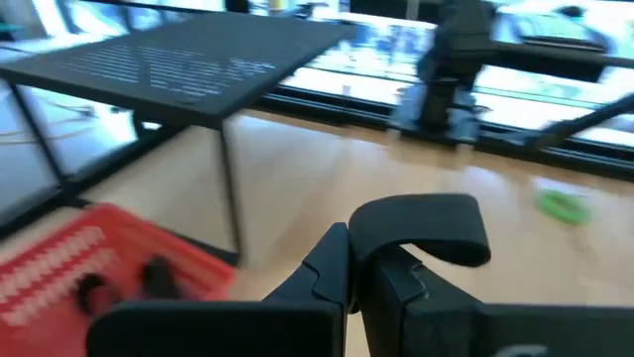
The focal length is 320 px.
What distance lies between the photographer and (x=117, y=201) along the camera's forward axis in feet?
1.186

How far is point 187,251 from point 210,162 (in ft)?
0.720

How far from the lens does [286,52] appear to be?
0.322 meters

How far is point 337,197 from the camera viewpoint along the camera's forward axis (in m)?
0.383

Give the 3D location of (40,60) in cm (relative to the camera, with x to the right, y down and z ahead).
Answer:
(-24.2, -10.4, 27.4)

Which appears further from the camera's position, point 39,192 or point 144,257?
point 39,192

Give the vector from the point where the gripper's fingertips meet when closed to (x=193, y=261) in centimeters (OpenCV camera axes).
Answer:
(-10.3, 4.0, 12.6)

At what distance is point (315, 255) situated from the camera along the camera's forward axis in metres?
0.079

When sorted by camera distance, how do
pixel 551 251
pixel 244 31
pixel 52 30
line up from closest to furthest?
pixel 551 251, pixel 244 31, pixel 52 30

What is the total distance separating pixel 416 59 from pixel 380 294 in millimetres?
457

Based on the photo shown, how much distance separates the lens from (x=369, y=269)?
8.2cm

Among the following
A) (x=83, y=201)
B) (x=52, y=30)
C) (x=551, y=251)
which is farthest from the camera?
(x=52, y=30)

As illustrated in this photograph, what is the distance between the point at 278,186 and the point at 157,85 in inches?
7.46

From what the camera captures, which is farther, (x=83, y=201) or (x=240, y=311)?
(x=83, y=201)

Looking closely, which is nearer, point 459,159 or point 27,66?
point 27,66

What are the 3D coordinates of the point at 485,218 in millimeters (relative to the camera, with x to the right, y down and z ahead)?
(187, 42, 360)

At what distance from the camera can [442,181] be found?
415mm

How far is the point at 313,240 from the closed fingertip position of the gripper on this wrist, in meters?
0.221

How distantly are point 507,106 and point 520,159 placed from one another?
19.3 centimetres

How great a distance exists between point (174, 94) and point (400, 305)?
219 millimetres

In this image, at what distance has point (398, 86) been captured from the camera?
66.2 centimetres

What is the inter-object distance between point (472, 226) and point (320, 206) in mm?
290

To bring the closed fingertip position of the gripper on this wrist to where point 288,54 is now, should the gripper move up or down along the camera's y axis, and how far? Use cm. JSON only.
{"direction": "up", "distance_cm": 14.6}

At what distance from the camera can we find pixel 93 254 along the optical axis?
0.895ft

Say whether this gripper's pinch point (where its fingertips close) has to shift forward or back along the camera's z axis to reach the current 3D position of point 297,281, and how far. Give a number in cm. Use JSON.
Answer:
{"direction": "back", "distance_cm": 4.4}

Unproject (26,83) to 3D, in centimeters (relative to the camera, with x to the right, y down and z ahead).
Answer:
(-23.8, -7.9, 25.7)

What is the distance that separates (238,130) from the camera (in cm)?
51.0
